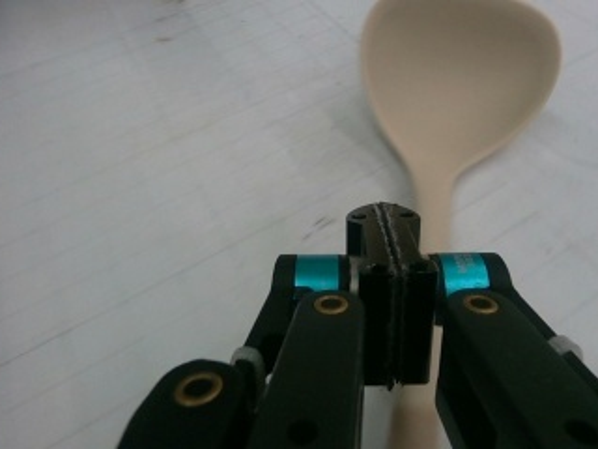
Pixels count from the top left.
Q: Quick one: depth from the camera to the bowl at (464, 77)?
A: approx. 0.180 metres
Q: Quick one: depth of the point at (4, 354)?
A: approx. 0.166 metres
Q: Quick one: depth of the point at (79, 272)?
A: approx. 0.182 metres
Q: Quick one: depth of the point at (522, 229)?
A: approx. 0.160 metres
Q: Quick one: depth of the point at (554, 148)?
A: approx. 0.181 metres
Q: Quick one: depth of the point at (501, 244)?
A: approx. 0.158 metres
